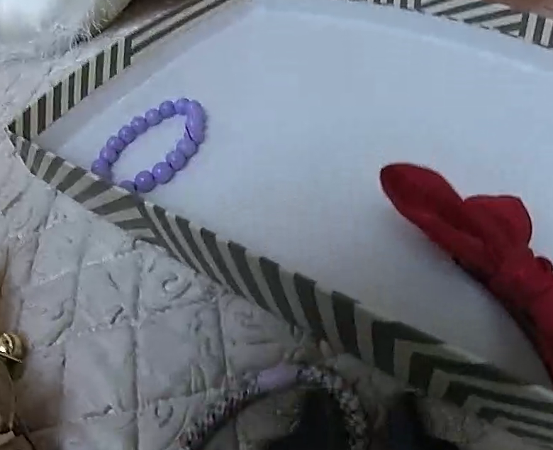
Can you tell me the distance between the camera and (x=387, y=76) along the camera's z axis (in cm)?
23.1

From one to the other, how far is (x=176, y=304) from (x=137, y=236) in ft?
0.131

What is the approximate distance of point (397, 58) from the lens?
24.4cm

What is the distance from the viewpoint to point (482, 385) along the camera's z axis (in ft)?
0.291

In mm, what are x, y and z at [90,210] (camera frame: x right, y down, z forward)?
(-92, -10, 202)

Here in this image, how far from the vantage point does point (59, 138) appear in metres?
0.249

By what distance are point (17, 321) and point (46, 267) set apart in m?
0.029

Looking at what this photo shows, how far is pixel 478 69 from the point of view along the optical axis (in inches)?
8.93

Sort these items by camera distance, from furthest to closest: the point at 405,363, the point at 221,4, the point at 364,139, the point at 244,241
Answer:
the point at 221,4
the point at 364,139
the point at 244,241
the point at 405,363

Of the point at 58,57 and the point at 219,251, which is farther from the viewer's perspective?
the point at 58,57

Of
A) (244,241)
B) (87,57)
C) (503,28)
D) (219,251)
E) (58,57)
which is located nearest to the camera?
(219,251)

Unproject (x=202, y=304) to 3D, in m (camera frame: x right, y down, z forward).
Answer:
(-0.027, 0.028, 0.155)

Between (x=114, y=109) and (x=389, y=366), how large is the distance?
0.772 feet

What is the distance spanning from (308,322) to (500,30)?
0.736 ft

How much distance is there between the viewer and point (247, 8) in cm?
33.1

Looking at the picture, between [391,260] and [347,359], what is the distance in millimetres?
39

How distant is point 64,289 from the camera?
0.568 ft

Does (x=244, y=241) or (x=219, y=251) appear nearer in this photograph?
(x=219, y=251)

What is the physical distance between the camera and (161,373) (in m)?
0.138

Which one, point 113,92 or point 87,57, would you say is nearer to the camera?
point 113,92

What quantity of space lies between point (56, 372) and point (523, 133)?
23.1cm

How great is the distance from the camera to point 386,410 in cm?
11.6

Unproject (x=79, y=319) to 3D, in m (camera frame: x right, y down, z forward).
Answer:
(-0.081, 0.034, 0.161)
